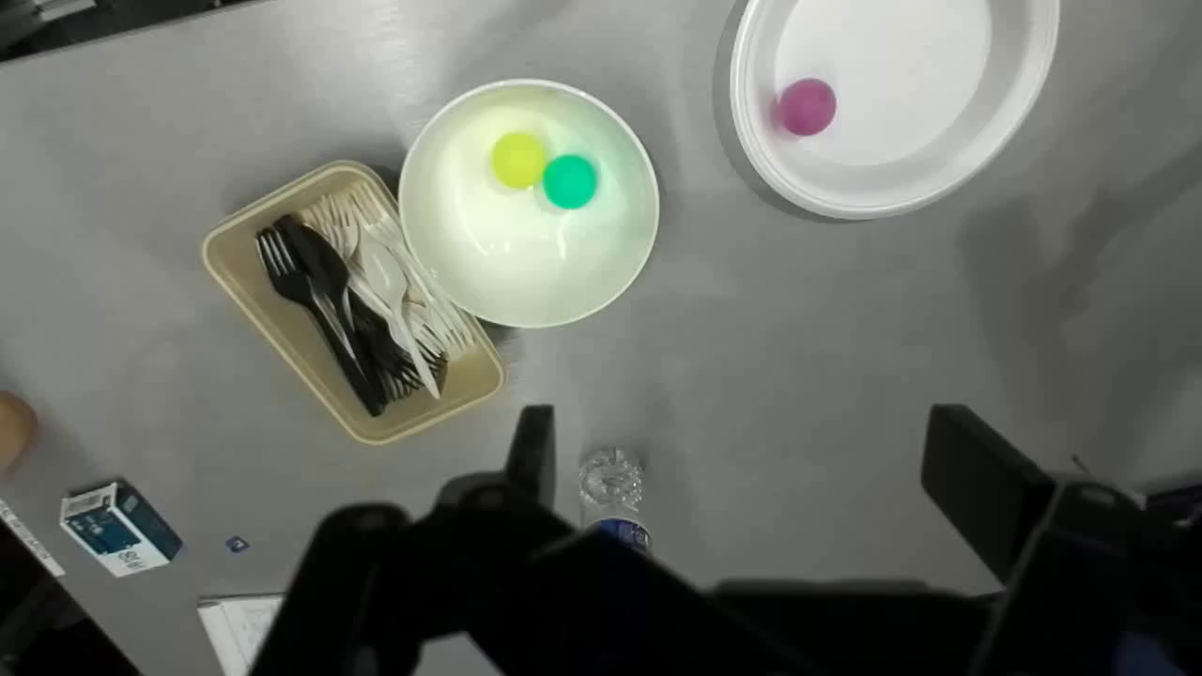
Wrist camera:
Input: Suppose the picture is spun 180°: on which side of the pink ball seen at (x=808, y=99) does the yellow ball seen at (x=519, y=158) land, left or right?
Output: Right.
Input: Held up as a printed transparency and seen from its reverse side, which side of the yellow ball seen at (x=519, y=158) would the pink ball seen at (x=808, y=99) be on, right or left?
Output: Left.
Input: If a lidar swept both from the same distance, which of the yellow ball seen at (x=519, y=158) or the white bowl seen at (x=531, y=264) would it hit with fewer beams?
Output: The yellow ball.
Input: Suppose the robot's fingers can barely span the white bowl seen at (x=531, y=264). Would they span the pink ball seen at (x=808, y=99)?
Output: Yes.
